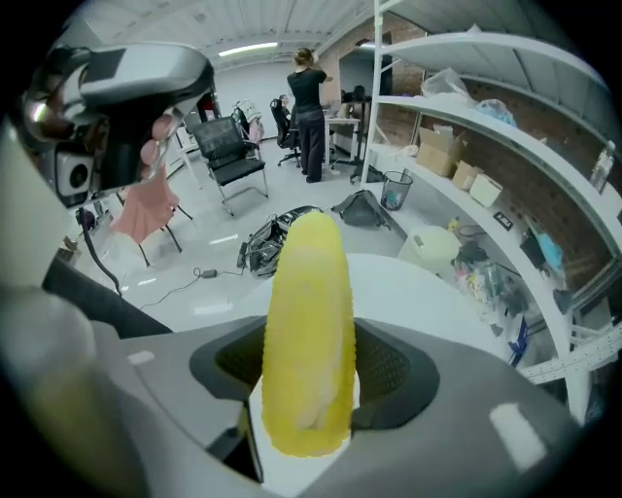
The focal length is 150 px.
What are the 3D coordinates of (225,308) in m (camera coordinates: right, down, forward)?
(-0.566, 0.407, 0.835)

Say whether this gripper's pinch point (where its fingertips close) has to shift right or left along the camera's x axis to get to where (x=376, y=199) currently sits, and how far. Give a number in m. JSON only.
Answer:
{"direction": "right", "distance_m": 0.590}

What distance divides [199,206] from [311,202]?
1.484 metres

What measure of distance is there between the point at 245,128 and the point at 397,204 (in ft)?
8.186

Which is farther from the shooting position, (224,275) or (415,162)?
(224,275)

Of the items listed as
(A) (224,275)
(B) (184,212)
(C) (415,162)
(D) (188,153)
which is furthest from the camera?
(D) (188,153)

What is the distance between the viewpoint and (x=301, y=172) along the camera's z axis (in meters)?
2.032

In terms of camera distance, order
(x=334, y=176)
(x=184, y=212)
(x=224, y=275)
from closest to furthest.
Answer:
(x=224, y=275)
(x=184, y=212)
(x=334, y=176)

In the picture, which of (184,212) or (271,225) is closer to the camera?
(271,225)

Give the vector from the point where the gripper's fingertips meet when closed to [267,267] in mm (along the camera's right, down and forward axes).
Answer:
(-291, 90, 838)

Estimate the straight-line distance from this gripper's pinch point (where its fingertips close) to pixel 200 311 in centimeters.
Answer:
110.9

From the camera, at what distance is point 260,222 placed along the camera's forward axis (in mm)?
1354

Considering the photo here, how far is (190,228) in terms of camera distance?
1357 millimetres

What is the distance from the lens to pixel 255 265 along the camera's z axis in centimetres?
92.0

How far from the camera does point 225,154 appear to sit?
1.281m

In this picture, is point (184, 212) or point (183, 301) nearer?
point (183, 301)

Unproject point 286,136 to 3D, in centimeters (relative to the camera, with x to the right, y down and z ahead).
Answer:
(-43.2, -179.9, 205.5)

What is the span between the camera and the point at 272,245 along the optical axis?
1.080 metres

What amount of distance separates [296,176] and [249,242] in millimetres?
1353

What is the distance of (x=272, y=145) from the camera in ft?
11.132

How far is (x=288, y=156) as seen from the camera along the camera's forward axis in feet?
7.514

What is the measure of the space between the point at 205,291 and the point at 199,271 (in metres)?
0.209

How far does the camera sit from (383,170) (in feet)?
5.790

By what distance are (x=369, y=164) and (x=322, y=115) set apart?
1076 mm

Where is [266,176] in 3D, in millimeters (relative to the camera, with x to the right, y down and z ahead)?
(-686, -1049, 2025)

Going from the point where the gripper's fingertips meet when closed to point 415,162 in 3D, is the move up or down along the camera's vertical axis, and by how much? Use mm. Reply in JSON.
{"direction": "up", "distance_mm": 621}

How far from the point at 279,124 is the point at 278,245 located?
7.041 feet
